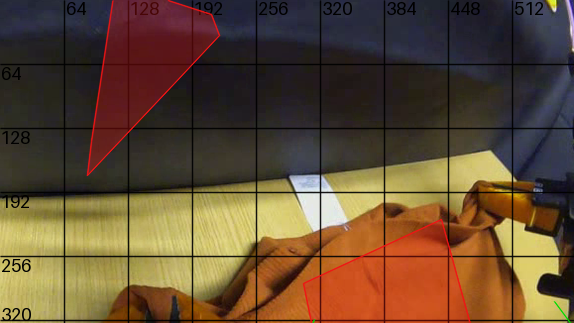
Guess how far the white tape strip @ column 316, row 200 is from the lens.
13.2 inches

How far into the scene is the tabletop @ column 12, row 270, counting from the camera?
6.6 inches

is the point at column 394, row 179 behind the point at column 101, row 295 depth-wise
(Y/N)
Y

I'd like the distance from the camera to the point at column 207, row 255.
10.0 inches

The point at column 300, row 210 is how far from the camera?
12.6 inches

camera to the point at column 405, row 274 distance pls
11.3 inches

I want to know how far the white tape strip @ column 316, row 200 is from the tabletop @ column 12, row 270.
11.9 inches

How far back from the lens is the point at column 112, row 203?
9.8 inches

